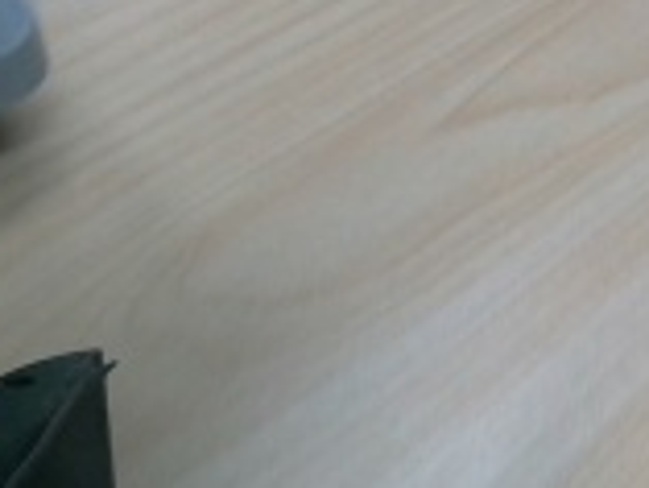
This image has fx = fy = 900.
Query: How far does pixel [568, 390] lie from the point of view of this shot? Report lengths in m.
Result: Pixel [568, 390] lies at roughly 0.153 meters from the camera.
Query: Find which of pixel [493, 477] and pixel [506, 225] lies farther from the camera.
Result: Of pixel [493, 477] and pixel [506, 225], the more distant from the viewpoint is pixel [506, 225].
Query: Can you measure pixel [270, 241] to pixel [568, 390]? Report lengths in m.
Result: Measured in 3D, the distance from pixel [270, 241] to pixel [568, 390] is 0.063 meters.
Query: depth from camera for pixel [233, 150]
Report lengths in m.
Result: Measured from the camera, pixel [233, 150] is 0.195 meters away.
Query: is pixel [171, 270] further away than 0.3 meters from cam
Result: no
